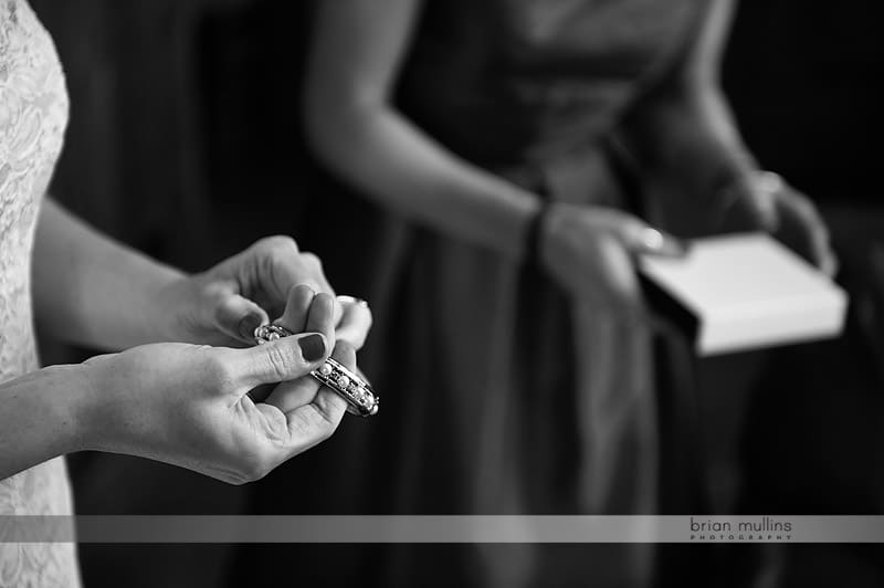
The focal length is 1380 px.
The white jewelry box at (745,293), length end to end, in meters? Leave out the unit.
0.19

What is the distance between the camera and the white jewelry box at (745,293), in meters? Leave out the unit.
1.27

